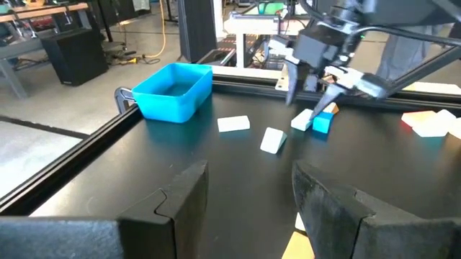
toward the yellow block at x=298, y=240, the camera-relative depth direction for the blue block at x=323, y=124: closer
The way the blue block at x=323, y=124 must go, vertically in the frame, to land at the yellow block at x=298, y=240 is down.
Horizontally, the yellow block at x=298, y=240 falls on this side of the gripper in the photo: right
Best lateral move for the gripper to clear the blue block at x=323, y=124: left.
